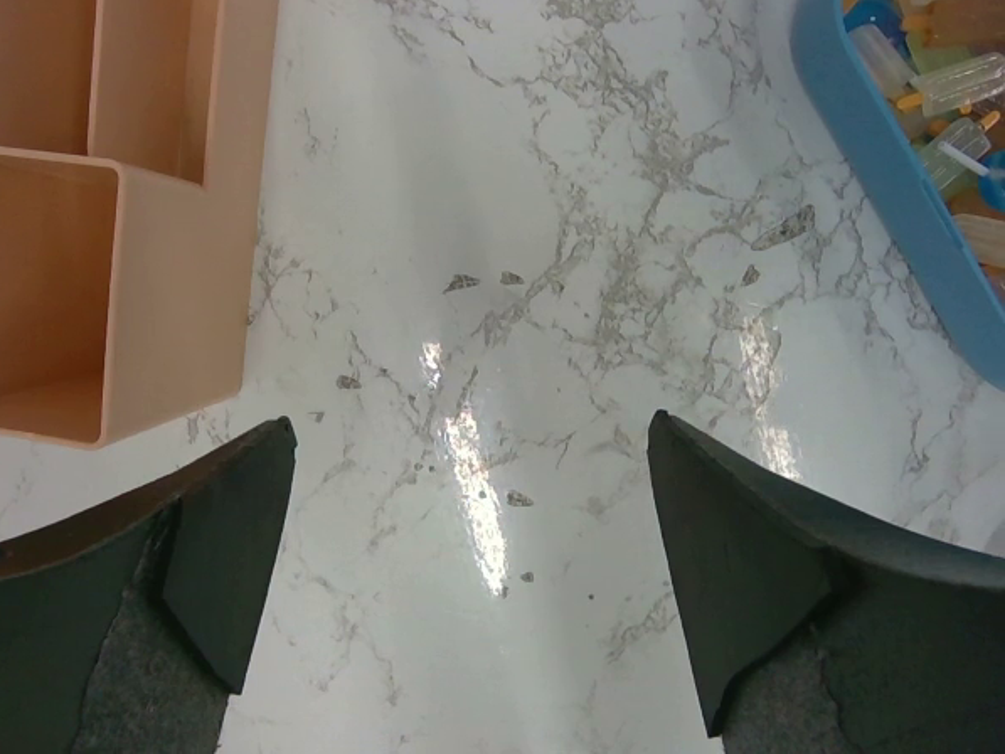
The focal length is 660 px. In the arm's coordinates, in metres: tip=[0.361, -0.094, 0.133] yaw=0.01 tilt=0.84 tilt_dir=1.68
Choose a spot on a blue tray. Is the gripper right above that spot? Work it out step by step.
Blue tray: at (861, 122)
Spot straight below the gripper: (506, 384)
Gap right in the picture ≈ 0.120 m
Gap up in the picture ≈ 0.091 m
Picture right, in the arm's axes = (cos(yaw), sin(yaw)) = (cos(0.01), sin(0.01)) = (1.000, 0.010)
Picture up, in the arm's axes = (-sin(yaw), cos(yaw)) = (-0.010, 1.000)
Move = gap right × picture right + gap up × picture up = 0.120 × (1.000, 0.010) + 0.091 × (-0.010, 1.000) = (0.119, 0.092) m
Target = tip + move = (0.361, -0.094) + (0.119, 0.092) = (0.480, -0.002) m
Length of the move = √(0.119² + 0.092²) = 0.150 m
Lined up (within 0.02 m)? 0.150 ≥ 0.02, so no
